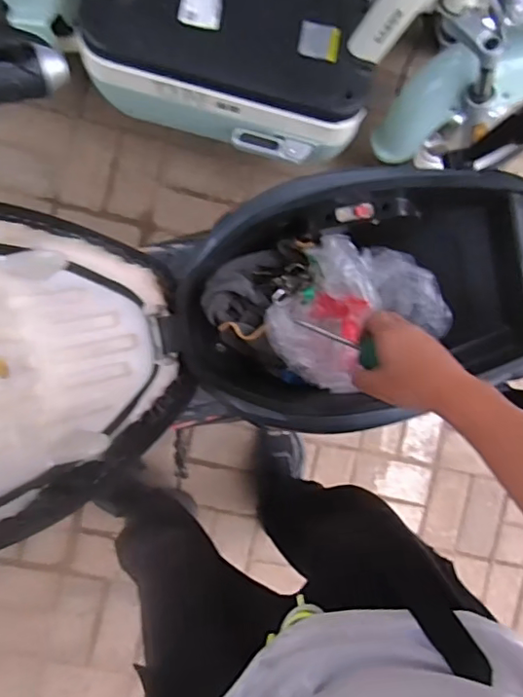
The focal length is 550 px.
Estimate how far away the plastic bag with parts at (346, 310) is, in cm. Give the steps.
Edge pixels: (287, 368), (434, 275)
True span ~ 20.6 cm
Apparent span = sqrt((434 - 287)**2 + (368 - 275)**2) = 174 px
Depth = focal length * true span / apparent span = 550 * 20.6 / 174 = 65.1 cm
